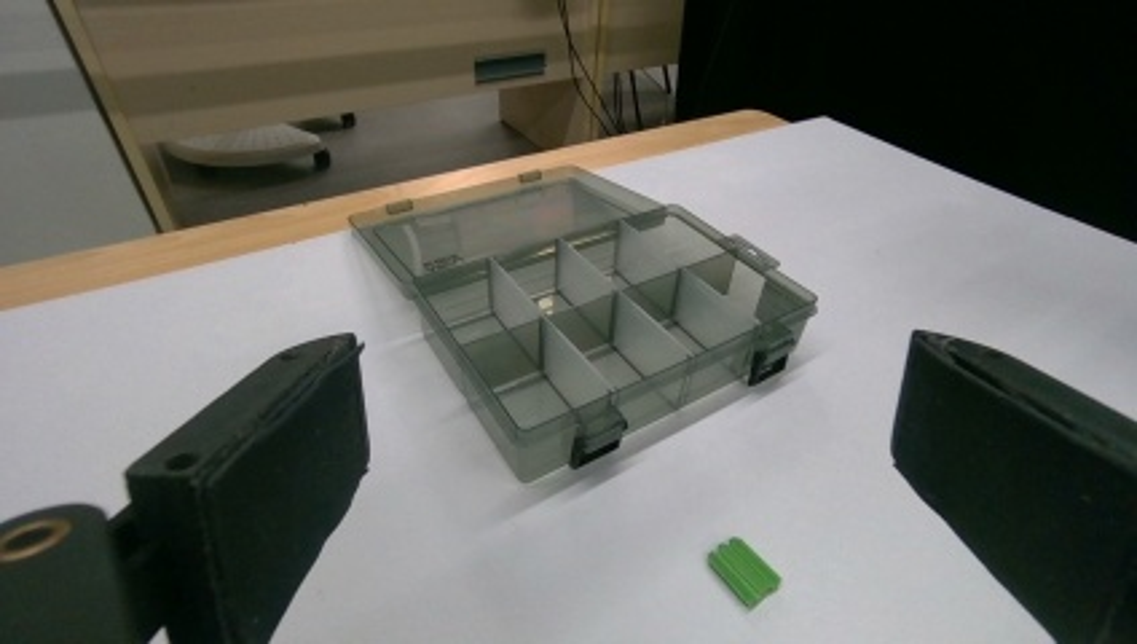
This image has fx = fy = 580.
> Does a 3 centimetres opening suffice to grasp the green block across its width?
Yes
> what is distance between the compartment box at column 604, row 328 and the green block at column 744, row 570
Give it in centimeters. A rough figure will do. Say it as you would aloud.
Fifteen centimetres
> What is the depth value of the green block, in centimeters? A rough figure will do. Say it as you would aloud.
Twenty-four centimetres
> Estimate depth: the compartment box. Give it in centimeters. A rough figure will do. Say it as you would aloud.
Thirty-four centimetres
